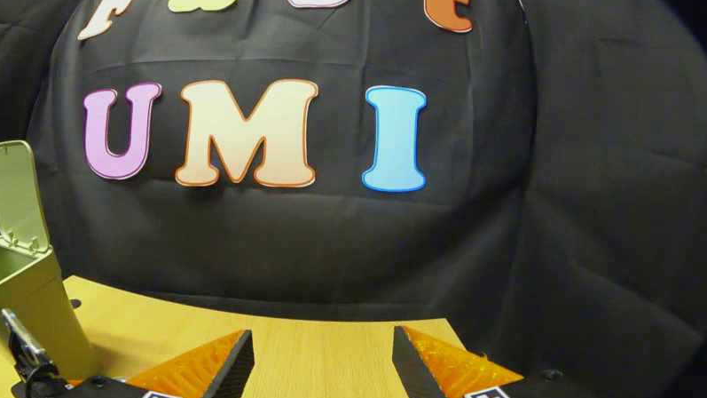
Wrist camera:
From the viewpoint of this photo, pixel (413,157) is 69 cm away.
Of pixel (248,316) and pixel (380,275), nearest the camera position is pixel (248,316).
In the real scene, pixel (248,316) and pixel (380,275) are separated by 36 cm, point to point.
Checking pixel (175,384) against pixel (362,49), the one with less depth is pixel (175,384).
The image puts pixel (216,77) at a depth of 59 cm.
